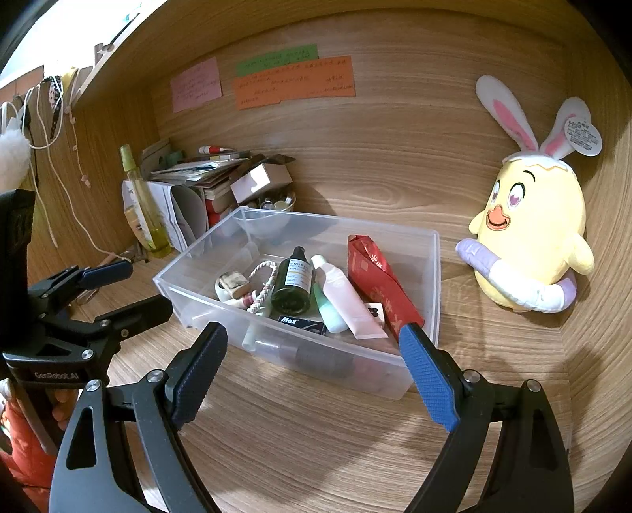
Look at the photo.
Q: is the point at (142, 306) closer than 0.2 meters to the camera
(yes/no)
A: yes
Q: Distance of the point at (204, 405) from the lens?
A: The image puts the point at (204, 405) at a depth of 0.183 meters.
Q: Looking from the camera, how much further away is the point at (173, 243) than the point at (301, 122)?
A: Compared with the point at (301, 122), the point at (173, 243) is farther from the lens by 0.060 meters.
Q: Estimate the camera's range to the point at (362, 377).
A: From the lens, the point at (362, 377) is about 0.166 meters away.
Q: Please compute the straight-line distance between the point at (301, 122) and the point at (204, 405).
A: The distance from the point at (301, 122) to the point at (204, 405) is 0.392 meters.
Q: I need the actual distance from the point at (282, 216) to the point at (173, 243), not the on-screen one.
A: The distance separating the point at (282, 216) and the point at (173, 243) is roughly 0.237 meters.
